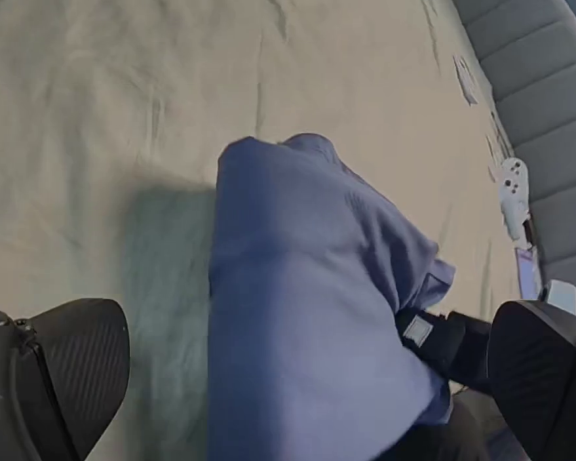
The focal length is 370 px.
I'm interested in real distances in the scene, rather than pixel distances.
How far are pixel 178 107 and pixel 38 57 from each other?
0.256 feet

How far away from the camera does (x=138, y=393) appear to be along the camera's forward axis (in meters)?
0.14

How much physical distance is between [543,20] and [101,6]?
1.17 m

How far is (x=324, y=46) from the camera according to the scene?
31.5 cm

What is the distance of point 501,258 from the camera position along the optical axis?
55.7 cm

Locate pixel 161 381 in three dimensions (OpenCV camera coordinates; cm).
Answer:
(-5.2, 6.6, 14.8)

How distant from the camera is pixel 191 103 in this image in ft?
0.63

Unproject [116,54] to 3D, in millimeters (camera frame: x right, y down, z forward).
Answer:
(-89, -84, 163)

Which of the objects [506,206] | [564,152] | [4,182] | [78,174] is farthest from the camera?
[564,152]

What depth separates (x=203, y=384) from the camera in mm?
161

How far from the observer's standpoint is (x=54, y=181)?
5.26 inches

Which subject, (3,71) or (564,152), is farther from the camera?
(564,152)

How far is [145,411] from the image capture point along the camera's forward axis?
5.49 inches

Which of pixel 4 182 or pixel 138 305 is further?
pixel 138 305

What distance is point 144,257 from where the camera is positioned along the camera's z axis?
0.16 metres

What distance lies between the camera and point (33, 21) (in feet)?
0.43

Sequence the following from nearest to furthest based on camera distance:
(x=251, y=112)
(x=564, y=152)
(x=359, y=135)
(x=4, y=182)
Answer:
(x=4, y=182), (x=251, y=112), (x=359, y=135), (x=564, y=152)

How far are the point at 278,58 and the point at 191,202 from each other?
14.5cm

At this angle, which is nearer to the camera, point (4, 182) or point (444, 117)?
point (4, 182)

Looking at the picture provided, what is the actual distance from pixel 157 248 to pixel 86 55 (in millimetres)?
98

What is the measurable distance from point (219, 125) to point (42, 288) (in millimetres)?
129

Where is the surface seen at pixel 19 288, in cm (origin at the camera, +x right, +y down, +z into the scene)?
(-9.7, 2.8, 11.6)

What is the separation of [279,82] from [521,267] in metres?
0.63
